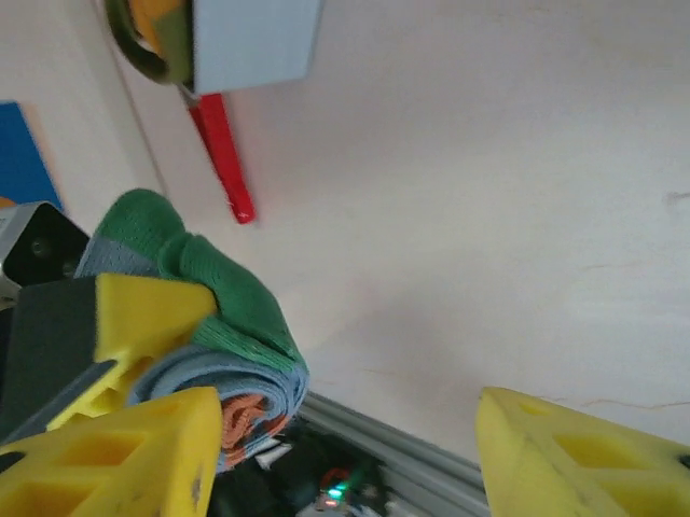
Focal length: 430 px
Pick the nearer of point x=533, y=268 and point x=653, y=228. point x=653, y=228
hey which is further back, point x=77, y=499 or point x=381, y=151 point x=381, y=151
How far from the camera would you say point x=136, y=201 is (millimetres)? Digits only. 166
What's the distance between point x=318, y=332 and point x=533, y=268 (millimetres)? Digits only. 244
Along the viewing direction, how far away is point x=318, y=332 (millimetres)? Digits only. 409
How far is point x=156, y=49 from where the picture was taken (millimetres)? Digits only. 222
